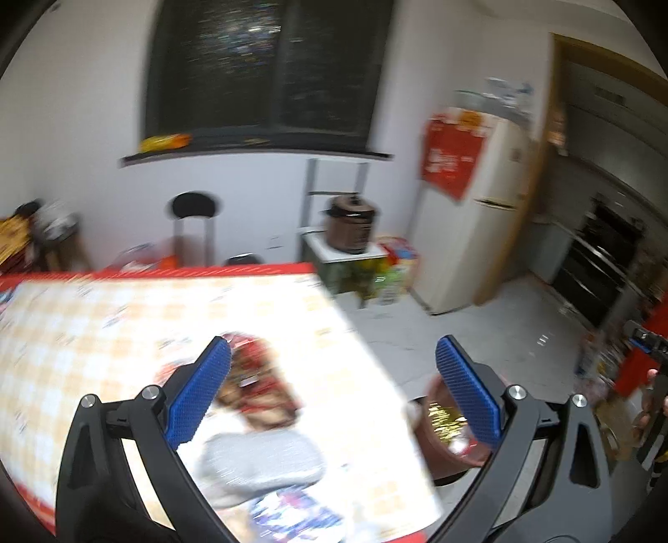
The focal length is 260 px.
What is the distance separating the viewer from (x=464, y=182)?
51.35 inches

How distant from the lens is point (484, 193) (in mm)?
1196

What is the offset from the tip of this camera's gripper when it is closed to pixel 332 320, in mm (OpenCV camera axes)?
(-4, 71, 378)

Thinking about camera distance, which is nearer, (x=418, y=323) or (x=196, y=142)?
(x=196, y=142)

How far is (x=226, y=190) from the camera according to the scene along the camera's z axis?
124.9 centimetres

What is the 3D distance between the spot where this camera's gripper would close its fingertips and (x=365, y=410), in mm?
282

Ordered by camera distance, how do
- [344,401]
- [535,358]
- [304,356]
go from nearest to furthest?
[344,401], [304,356], [535,358]

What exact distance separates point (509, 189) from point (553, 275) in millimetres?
1881

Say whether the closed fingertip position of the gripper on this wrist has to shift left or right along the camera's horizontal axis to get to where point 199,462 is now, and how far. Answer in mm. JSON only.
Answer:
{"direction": "left", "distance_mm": 186}

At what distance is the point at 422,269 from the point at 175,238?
5.302ft

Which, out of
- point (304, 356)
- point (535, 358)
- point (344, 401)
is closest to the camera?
point (344, 401)

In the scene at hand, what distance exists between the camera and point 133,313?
429 mm

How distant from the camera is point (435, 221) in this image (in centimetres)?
158.2

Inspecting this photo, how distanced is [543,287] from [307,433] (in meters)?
3.265

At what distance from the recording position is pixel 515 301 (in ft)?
6.610

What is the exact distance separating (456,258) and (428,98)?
109.2cm

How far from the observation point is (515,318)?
1.804 meters

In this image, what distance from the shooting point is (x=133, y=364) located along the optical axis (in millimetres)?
336

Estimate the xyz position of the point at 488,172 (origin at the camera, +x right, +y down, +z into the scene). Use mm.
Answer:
(832, -515, 1141)

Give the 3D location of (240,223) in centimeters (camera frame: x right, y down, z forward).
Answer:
(-54.0, -25.2, 139.8)

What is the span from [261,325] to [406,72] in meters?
1.629

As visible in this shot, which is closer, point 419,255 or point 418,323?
point 418,323

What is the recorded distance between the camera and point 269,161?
1.266 meters

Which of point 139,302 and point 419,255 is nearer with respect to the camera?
point 139,302

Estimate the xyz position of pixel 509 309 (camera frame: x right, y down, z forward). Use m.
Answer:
(1.572, 0.374, 1.899)

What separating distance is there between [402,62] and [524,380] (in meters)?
2.191

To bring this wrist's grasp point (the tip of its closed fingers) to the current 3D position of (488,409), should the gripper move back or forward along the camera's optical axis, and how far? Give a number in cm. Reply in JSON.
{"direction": "back", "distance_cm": 6.9}
